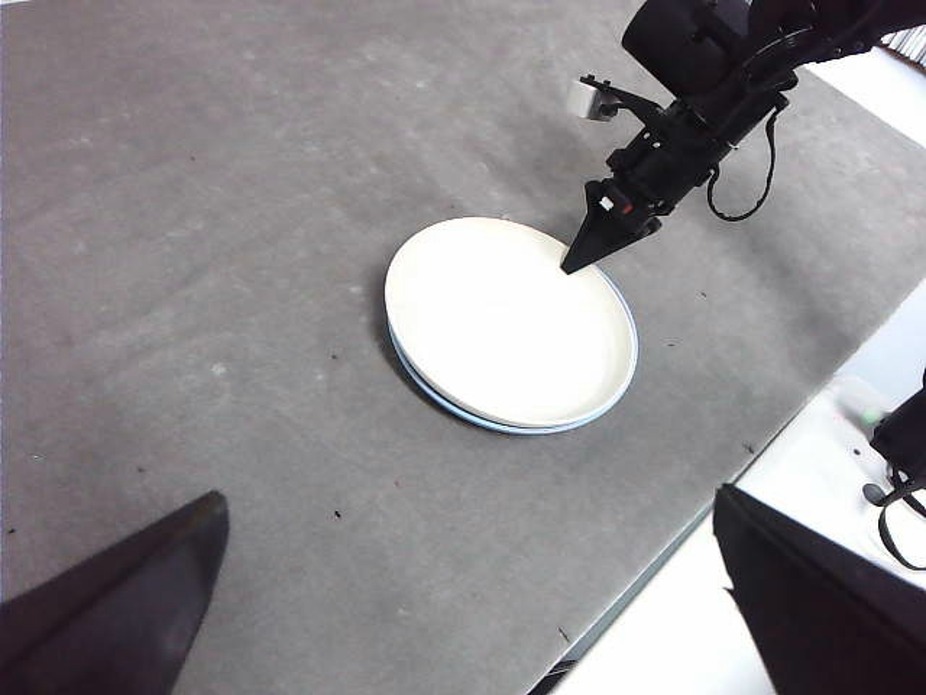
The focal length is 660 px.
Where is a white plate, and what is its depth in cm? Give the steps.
Location: (525, 343)
Edge pixels: (395, 256), (623, 393)
Apparent span = sqrt((623 - 395)**2 + (393 - 256)**2) = 266 px
Physical span ~ 20.5 cm
Depth = focal length * physical span / apparent span = 660 * 20.5 / 266 = 50.9 cm
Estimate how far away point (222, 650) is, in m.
0.361
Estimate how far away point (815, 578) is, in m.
0.090
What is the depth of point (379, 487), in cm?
43.4
